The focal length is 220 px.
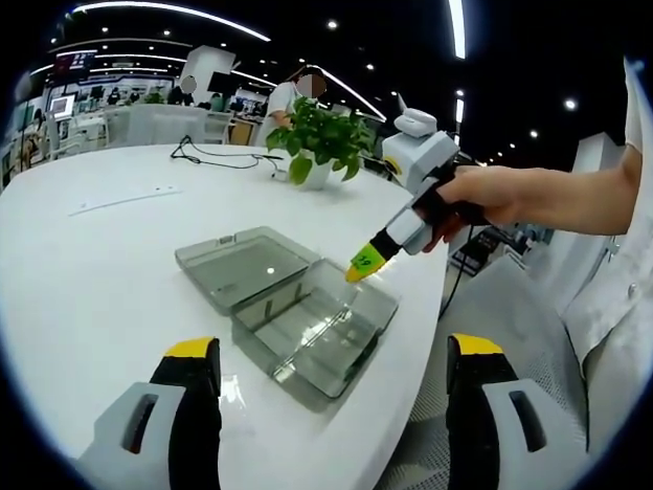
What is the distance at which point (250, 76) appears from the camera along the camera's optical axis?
13.561 ft

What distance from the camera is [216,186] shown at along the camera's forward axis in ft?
1.627

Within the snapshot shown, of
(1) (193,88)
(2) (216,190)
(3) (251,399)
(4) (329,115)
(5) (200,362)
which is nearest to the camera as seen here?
(5) (200,362)

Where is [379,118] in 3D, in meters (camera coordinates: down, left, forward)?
(-3.216, -1.334, 4.854)

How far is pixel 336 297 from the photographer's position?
0.971 ft

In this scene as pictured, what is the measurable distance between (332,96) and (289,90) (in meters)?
4.311

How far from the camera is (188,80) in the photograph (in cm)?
241.6

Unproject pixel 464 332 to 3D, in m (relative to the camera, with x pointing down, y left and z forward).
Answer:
(0.132, -0.205, 0.265)

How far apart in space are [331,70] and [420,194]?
554.4cm

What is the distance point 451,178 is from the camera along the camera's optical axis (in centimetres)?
17.9

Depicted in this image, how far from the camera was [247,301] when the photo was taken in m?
0.192

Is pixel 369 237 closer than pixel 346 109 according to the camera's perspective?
Yes

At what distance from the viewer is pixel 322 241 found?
43.5 centimetres

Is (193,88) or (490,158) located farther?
(490,158)

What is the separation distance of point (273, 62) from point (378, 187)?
17.176 feet

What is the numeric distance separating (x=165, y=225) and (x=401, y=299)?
0.414 meters

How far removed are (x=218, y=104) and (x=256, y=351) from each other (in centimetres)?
396.4

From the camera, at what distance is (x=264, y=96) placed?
4605 mm

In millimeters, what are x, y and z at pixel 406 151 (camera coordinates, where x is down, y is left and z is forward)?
(-92, -78, 192)

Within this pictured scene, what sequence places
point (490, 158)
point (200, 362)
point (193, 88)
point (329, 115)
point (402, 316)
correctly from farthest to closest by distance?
point (490, 158) → point (193, 88) → point (329, 115) → point (402, 316) → point (200, 362)

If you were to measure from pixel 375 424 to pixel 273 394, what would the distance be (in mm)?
98

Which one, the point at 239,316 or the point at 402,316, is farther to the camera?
the point at 402,316

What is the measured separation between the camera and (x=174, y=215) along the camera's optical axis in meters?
0.330
